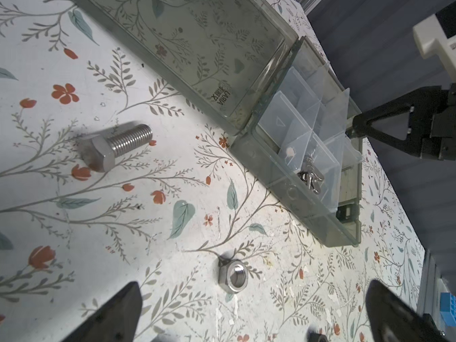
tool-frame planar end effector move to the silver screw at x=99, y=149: 10.2 cm left; 2.7 cm up.
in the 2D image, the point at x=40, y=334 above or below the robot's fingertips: Below.
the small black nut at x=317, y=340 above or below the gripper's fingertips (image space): Below.
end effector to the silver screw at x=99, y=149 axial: 8.1 cm.
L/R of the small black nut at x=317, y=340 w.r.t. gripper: Right.
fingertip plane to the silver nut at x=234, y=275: 7.6 cm.
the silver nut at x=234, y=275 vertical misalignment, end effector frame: 8.4 cm down.
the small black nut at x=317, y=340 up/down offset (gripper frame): 17.0 cm down.
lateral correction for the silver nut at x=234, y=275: Left.
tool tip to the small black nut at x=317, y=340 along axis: 7.2 cm.
